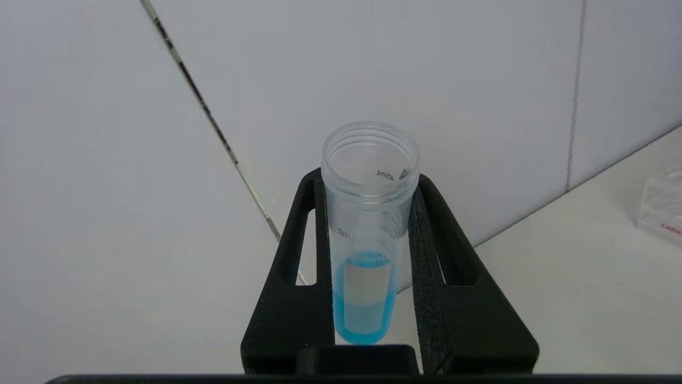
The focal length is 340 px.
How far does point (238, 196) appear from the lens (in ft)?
1.019

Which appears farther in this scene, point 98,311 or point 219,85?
point 98,311

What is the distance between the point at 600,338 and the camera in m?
0.351

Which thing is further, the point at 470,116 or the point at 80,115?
the point at 470,116

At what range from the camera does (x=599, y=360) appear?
33.6 centimetres

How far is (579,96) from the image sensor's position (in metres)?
0.417

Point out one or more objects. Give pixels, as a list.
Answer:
- blue test tube [367,240]

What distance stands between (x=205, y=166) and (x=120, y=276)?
12.8 centimetres

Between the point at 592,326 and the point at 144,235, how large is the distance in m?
0.455

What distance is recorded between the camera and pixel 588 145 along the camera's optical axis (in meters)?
0.468

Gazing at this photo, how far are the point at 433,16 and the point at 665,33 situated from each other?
33.6 centimetres

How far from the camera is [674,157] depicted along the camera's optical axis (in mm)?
484

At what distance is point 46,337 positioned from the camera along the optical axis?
1.001 ft

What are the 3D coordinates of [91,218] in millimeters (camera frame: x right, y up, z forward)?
(-197, -23, 273)

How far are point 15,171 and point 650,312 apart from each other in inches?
22.86

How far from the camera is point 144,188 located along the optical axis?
277mm

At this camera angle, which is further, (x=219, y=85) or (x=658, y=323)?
(x=658, y=323)

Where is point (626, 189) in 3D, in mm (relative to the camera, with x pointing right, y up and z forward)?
(398, 1, 469)
